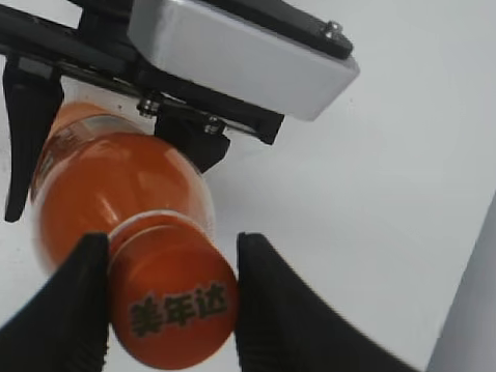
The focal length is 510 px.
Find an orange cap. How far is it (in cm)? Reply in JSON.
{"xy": [173, 286], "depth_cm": 11.2}
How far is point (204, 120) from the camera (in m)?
0.26
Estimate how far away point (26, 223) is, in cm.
34.2
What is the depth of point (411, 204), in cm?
43.1
